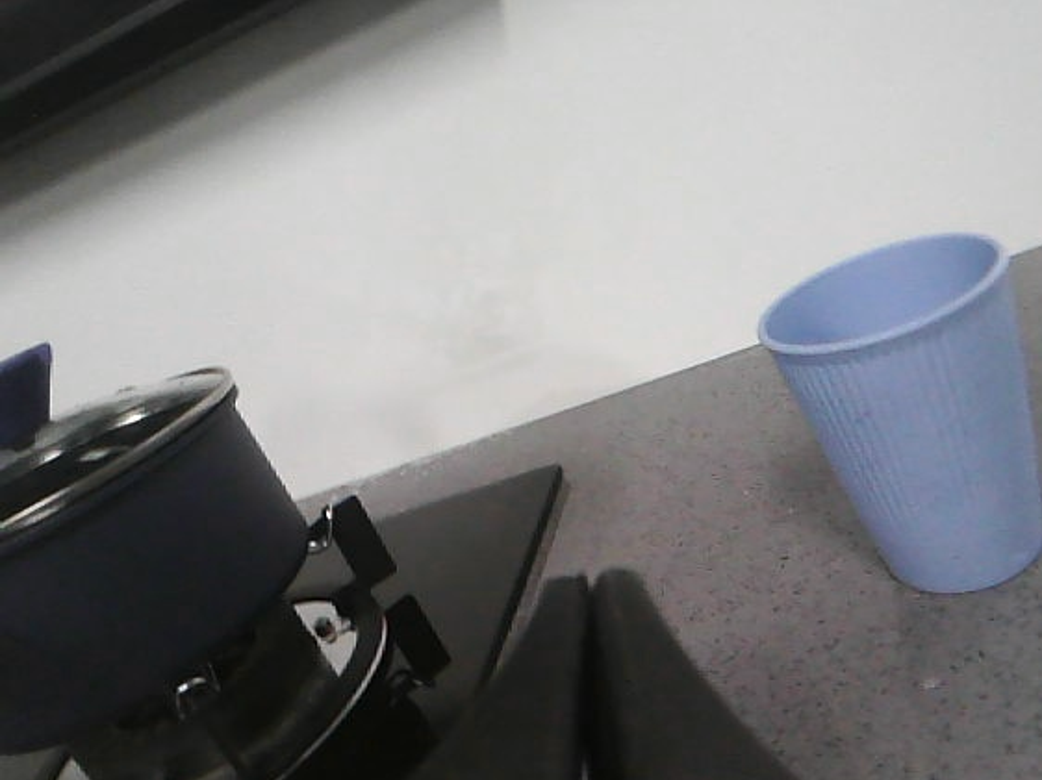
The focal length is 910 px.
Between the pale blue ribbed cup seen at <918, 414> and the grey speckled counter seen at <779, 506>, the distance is 14.6 centimetres.
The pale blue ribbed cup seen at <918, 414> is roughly 6.8 centimetres across.
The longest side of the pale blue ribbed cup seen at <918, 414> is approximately 12.4 centimetres.
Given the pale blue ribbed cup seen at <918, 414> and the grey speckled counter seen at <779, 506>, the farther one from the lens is the grey speckled counter.
